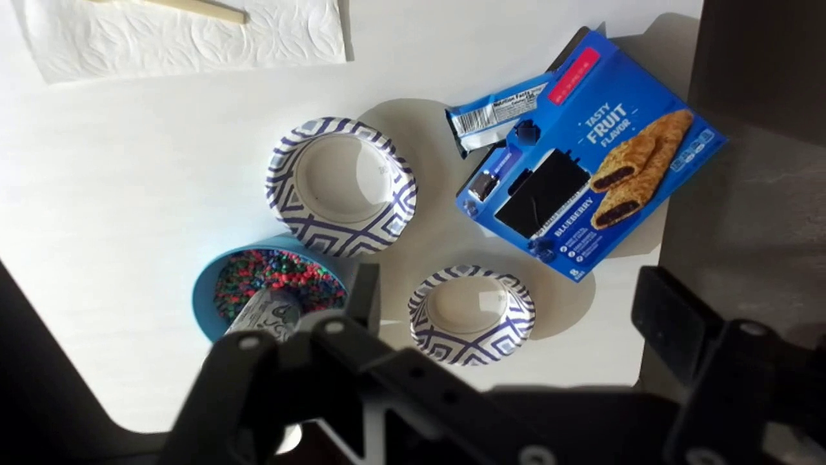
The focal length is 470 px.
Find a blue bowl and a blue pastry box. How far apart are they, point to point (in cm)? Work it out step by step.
Blue bowl: at (208, 294), depth ≈ 51.4 cm
Blue pastry box: at (580, 152), depth ≈ 43.0 cm
Gap across the image ≈ 40.0 cm
Depth gap = 51.4 − 43.0 = 8.4 cm
Straight-line distance = √(gap across the image² + depth gap²) = √(40.0² + 8.4²) = 40.9 cm
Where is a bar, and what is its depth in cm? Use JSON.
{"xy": [499, 113], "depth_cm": 43.3}
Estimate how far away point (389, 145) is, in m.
0.44
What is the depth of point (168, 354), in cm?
62.9
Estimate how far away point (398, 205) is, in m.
0.48
